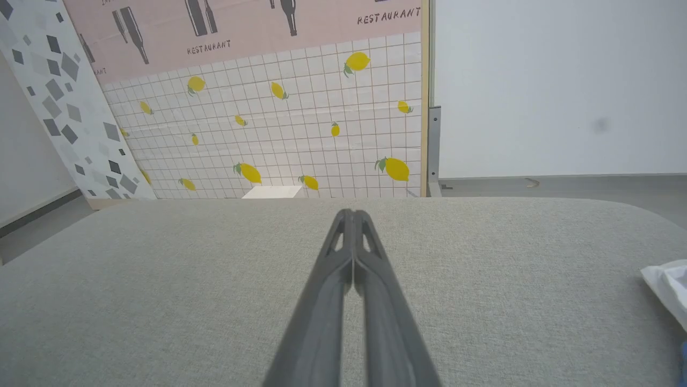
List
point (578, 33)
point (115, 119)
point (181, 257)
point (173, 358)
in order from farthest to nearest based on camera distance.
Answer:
point (115, 119), point (578, 33), point (181, 257), point (173, 358)

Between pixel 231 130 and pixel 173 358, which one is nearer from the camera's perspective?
pixel 173 358

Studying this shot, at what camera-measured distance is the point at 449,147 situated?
105.4 centimetres

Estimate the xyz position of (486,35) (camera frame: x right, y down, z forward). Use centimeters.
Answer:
(46.9, -51.3, 85.6)

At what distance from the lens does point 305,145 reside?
98.0 cm

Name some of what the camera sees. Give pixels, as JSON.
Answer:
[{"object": "garment", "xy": [668, 287]}]

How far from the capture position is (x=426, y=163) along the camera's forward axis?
0.904m

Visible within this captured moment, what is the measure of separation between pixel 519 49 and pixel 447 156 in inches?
16.64

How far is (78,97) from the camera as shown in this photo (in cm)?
110.9

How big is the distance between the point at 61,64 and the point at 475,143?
67.91 inches

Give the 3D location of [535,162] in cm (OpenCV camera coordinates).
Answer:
(73.6, -11.5, 100.4)

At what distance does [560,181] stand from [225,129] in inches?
51.88

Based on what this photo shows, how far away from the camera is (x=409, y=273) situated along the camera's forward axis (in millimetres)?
281

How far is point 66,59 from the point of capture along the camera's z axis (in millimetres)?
1027

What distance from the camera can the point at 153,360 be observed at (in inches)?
9.06

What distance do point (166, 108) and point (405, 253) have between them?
3.732 feet

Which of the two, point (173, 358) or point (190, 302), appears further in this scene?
point (190, 302)

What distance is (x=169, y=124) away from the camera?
1073mm
